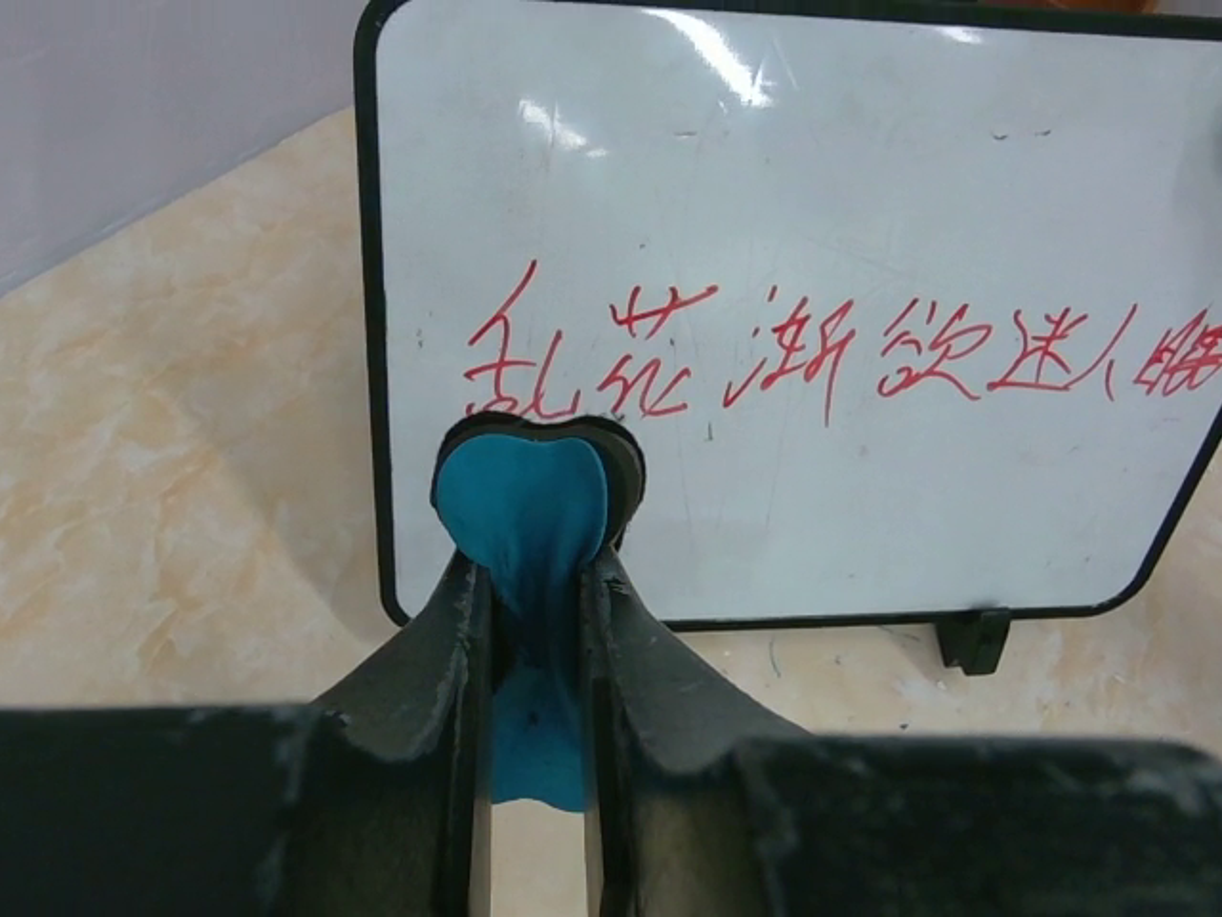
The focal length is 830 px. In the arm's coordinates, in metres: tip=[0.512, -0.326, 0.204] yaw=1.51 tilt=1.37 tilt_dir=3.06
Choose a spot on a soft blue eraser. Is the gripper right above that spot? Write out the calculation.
Soft blue eraser: at (524, 501)
Spot straight below the gripper: (540, 565)
Error right in the picture: about -0.005 m
Error up in the picture: about 0.000 m
Picture right, in the arm's axes = (cos(yaw), sin(yaw)) = (cos(1.51), sin(1.51)) = (0.061, 0.998)
Picture up, in the arm's axes = (-sin(yaw), cos(yaw)) = (-0.998, 0.061)
Move = error right * picture right + error up * picture up = -0.005 * (0.061, 0.998) + 0.000 * (-0.998, 0.061) = (0.000, -0.005) m
Target = tip + move = (0.512, -0.326) + (0.000, -0.005) = (0.512, -0.331) m
Length of the move = sqrt(0.000^2 + (-0.005)^2) = 0.005 m
Lined up (within 0.02 m)? 0.005 < 0.02, so yes
